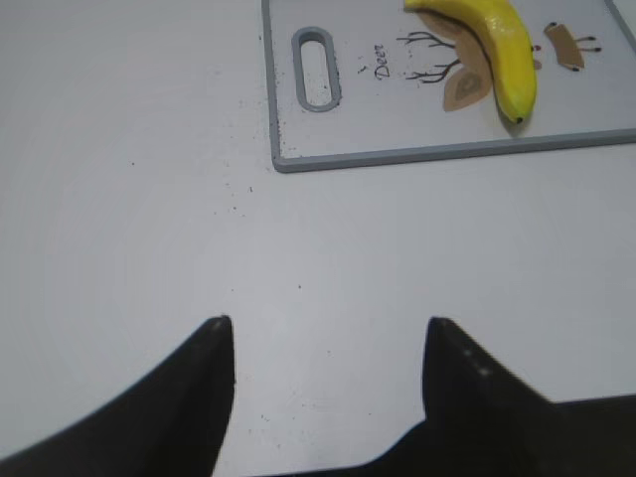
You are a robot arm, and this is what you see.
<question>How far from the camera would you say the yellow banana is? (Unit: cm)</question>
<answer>roughly 44 cm</answer>
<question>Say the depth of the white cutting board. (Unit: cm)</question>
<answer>roughly 45 cm</answer>
